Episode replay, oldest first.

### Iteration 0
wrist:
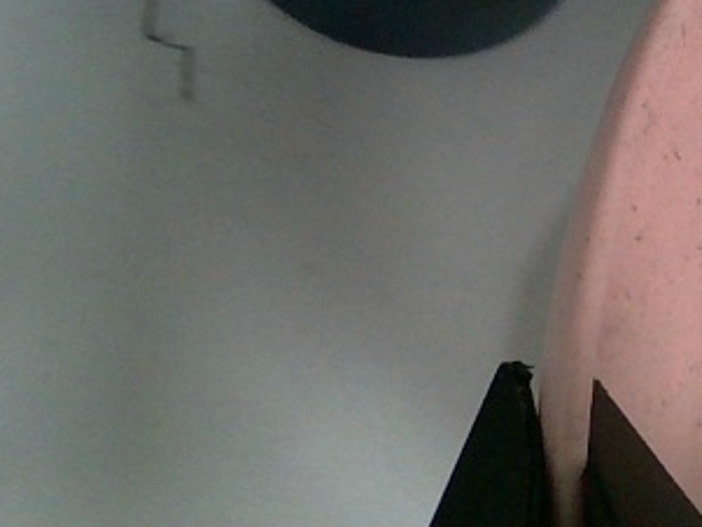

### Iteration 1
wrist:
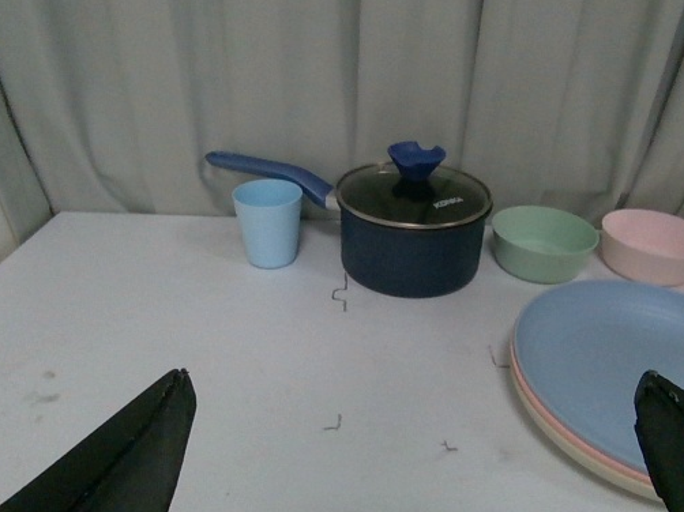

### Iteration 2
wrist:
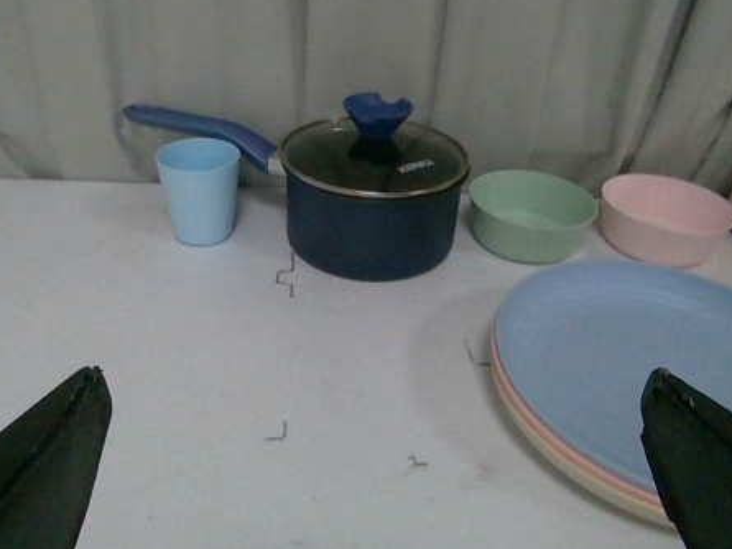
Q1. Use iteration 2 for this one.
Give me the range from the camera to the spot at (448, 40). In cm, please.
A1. Maybe 59.3 centimeters.

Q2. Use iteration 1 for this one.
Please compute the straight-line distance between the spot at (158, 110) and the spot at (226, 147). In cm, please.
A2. Approximately 8.7 centimeters.

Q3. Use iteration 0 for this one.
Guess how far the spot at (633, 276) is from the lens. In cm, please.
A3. I'd estimate 11.6 centimeters.

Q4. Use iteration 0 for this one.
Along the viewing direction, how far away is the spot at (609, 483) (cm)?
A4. About 8.0 centimeters.

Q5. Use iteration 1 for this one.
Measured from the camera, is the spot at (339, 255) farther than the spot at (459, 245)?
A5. Yes

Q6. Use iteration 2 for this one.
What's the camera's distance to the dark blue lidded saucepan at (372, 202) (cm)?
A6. It's about 53.2 centimeters away.

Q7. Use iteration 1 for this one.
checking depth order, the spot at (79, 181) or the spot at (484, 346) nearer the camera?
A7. That would be the spot at (484, 346).

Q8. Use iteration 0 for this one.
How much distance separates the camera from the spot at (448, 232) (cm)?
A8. Close to 32.4 centimeters.

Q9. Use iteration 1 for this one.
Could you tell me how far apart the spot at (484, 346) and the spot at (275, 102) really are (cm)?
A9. It's about 35.3 centimeters.

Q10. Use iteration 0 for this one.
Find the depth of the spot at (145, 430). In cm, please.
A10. About 28.4 centimeters.

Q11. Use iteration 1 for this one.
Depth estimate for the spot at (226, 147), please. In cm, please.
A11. About 66.2 centimeters.

